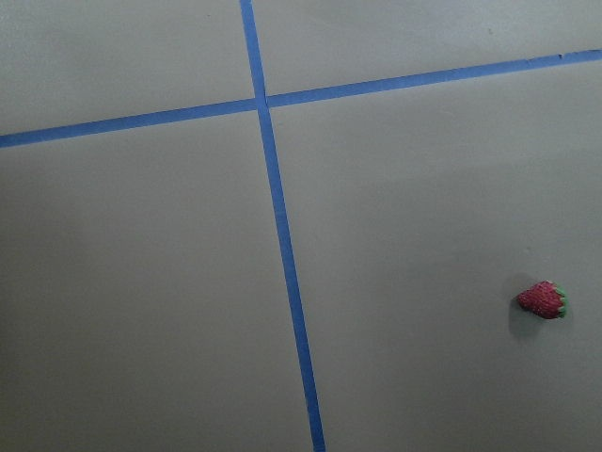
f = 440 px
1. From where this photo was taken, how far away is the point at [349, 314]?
36.8 centimetres
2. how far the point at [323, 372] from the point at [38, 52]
35.3 centimetres
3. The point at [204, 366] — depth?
36.0 centimetres
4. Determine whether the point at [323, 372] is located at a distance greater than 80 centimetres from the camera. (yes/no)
no
